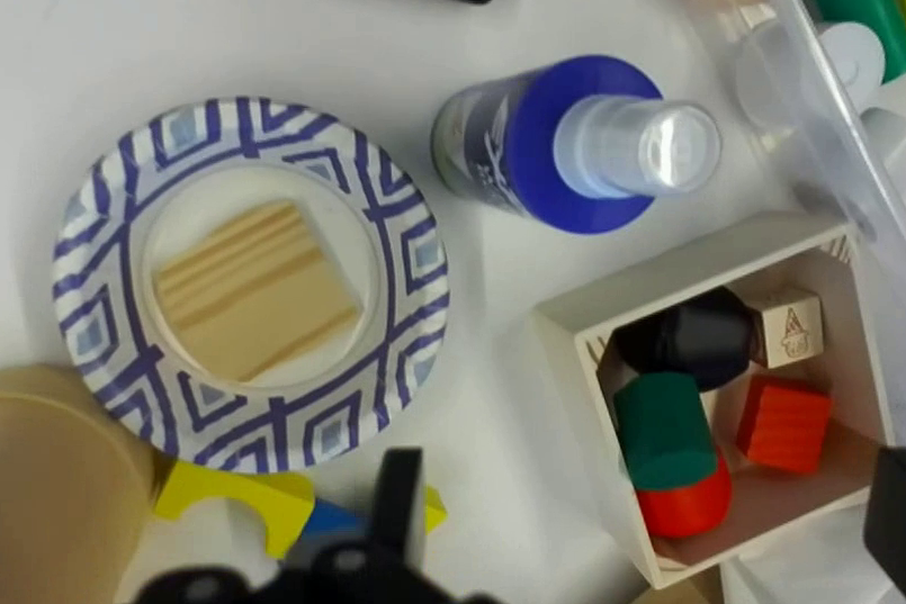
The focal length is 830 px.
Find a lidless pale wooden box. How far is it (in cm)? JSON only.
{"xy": [779, 251], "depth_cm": 34.8}
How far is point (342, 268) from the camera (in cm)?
36.2
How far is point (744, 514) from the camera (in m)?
0.400
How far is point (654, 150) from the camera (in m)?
0.200
